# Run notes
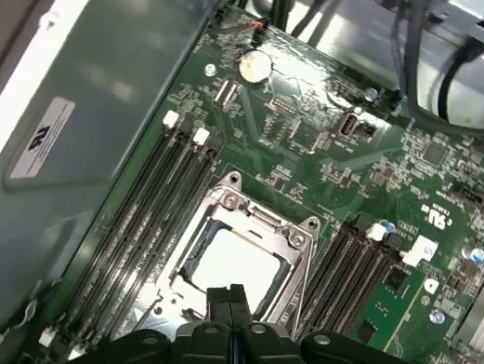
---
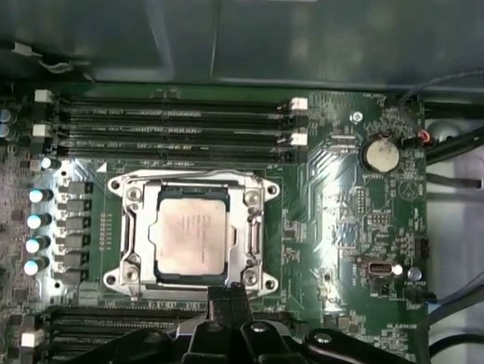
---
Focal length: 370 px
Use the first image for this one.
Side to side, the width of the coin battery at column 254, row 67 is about 2.1 centimetres.
